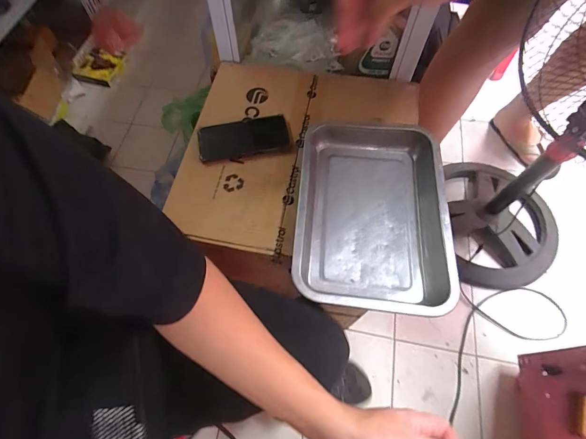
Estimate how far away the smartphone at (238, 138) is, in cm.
59.0
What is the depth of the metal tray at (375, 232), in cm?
49.2
